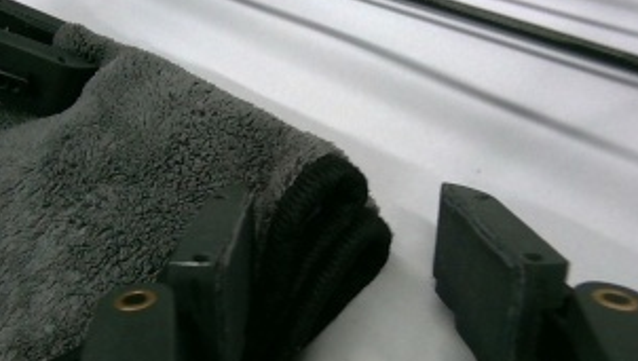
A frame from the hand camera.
Distance of point (110,43) from the lens in m? Roughly is fine.
Close to 0.16 metres.
How much distance separates the camera from the towel at pixel (125,180) in m? Roughly is fine.
Close to 0.11 metres.
please estimate depth for point (582,51)
Give it in m. Roughly is fine.
0.14 metres or so.
